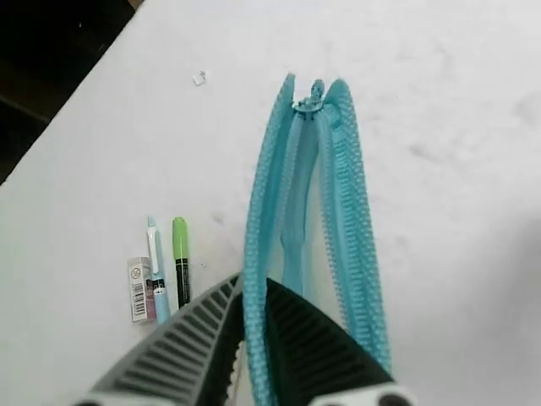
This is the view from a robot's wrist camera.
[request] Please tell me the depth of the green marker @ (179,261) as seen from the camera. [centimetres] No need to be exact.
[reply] 35 cm
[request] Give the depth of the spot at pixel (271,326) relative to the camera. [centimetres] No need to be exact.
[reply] 11 cm
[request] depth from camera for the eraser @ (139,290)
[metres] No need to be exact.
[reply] 0.35 m
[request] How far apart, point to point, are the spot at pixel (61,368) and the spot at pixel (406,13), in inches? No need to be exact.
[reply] 19 in
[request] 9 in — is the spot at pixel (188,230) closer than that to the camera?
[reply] no
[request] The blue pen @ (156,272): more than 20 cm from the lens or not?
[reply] yes
